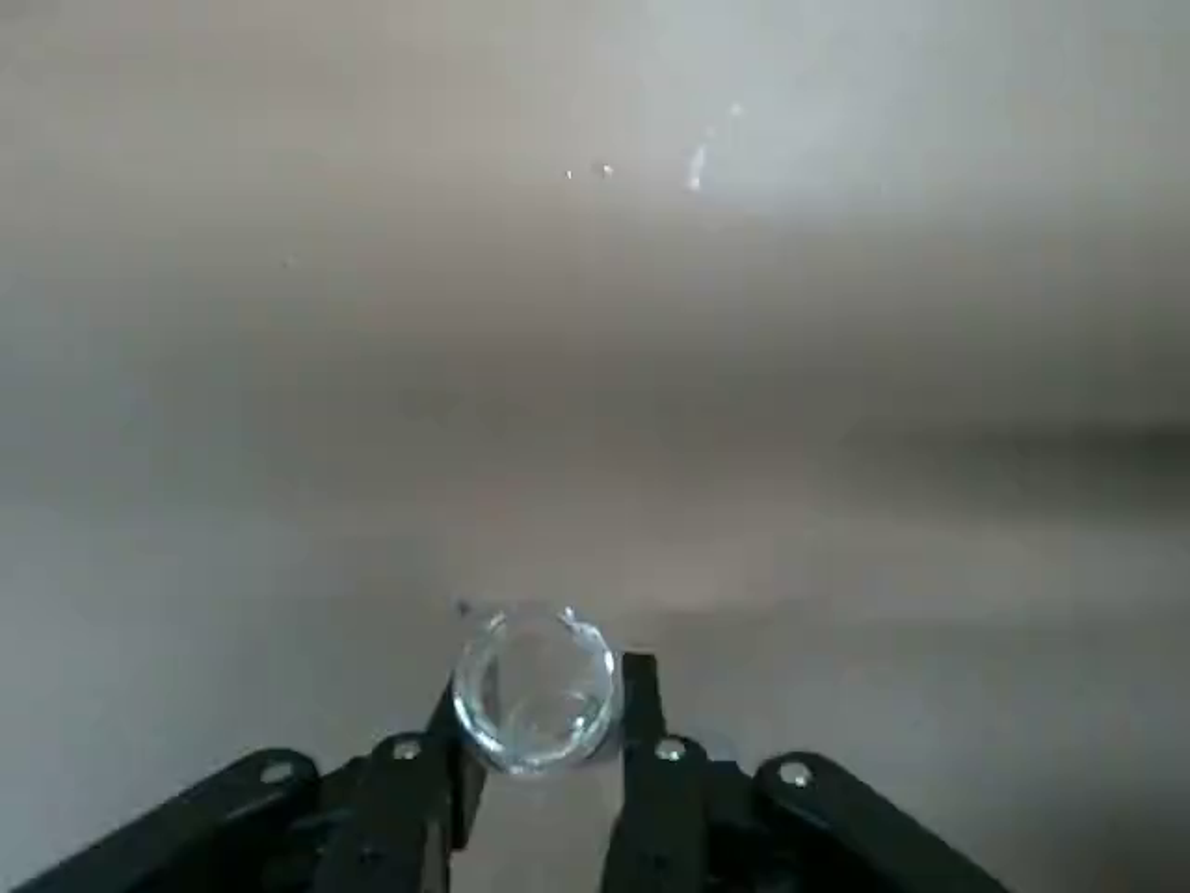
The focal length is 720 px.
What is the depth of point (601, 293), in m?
0.256
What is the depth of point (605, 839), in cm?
18.7
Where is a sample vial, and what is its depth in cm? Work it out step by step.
Position in the image: (536, 689)
Endpoints: (450, 689), (621, 689)
Apparent size = 621 − 450 = 171 px
Actual size ≈ 3.1 cm
Distance from the camera = focal length × actual size ÷ apparent size = 720 × 3.1 ÷ 171 = 13.1 cm
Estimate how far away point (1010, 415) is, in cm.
24.0
